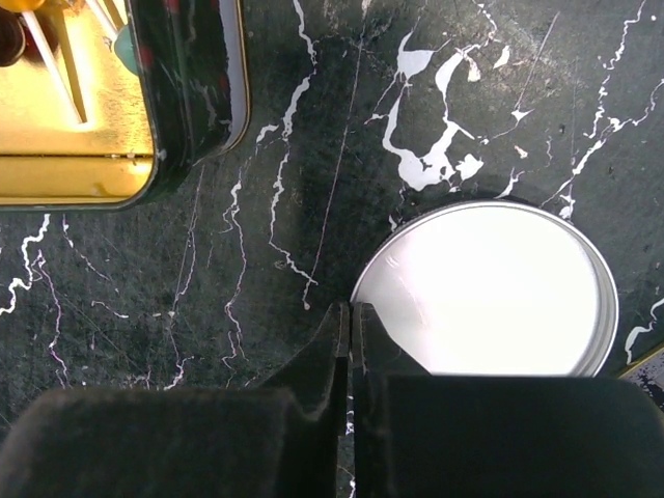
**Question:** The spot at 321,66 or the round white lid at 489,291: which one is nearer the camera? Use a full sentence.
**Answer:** Of the spot at 321,66 and the round white lid at 489,291, the lower depth value goes to the spot at 321,66.

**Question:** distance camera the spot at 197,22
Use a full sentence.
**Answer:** Looking through the camera, the spot at 197,22 is about 0.094m away.

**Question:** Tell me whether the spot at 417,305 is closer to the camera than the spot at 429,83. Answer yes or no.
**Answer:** No.

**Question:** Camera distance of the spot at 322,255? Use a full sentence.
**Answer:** Relative to the camera, the spot at 322,255 sits at a depth of 0.147m.

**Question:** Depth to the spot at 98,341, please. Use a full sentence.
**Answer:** The distance between the camera and the spot at 98,341 comes out to 0.168m.

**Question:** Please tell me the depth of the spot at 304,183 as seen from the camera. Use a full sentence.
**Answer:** From the lens, the spot at 304,183 is about 0.138m away.

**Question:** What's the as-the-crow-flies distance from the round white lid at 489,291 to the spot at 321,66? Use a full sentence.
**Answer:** distance from the round white lid at 489,291 to the spot at 321,66 is roughly 0.087m

